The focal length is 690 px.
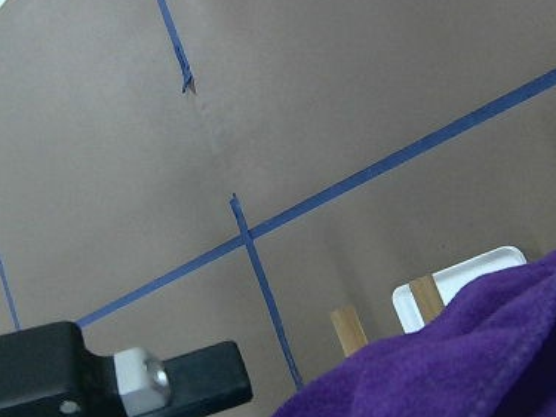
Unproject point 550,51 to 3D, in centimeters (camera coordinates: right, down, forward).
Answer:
(18.2, -10.5, 44.9)

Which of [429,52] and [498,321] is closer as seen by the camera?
[498,321]

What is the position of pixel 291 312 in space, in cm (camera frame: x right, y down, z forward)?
(1.2, 9.1, 60.7)

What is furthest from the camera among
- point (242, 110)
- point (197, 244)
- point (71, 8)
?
point (71, 8)

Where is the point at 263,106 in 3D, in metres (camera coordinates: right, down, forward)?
(-0.013, -0.091, 0.603)

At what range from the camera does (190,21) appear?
0.65 m

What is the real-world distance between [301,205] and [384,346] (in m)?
0.38

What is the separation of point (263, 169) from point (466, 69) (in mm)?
204

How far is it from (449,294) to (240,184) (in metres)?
0.22

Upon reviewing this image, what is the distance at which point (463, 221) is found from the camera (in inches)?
19.66

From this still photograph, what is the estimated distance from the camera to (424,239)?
0.52 metres

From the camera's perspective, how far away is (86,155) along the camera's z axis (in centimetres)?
76.3

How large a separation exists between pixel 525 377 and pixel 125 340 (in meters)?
0.62

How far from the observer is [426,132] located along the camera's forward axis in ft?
1.67

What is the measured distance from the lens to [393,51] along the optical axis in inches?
20.47

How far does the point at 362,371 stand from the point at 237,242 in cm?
44.5

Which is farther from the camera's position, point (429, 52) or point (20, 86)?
point (20, 86)

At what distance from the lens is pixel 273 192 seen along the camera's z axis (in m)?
0.60

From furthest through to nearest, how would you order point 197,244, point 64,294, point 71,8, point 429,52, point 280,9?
point 64,294 → point 71,8 → point 197,244 → point 280,9 → point 429,52

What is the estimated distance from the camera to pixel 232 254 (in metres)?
0.64

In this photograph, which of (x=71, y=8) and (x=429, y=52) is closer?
(x=429, y=52)

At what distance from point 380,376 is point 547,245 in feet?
1.04

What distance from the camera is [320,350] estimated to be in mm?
590
